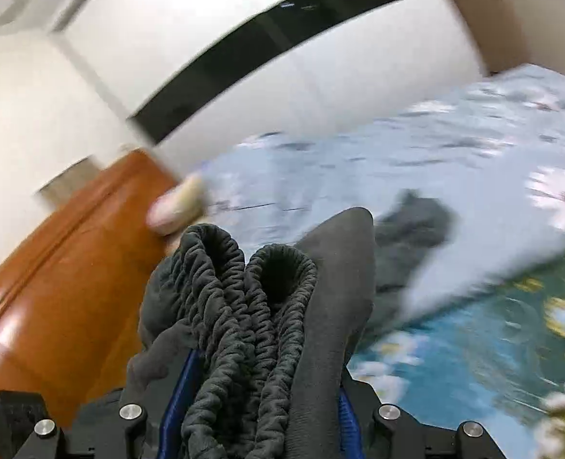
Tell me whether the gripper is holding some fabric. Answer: Yes, dark grey fabric.
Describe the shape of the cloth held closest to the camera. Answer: It is bunched up into a tall, irregular lump with rounded, wrinkled folds at the top.
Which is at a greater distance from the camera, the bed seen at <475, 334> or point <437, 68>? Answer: point <437, 68>
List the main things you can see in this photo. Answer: A gripper holding dark grey cloth, a bed with a blue floral cover, another piece of dark cloth on the bed, a brown headboard-like panel and a pale wall.
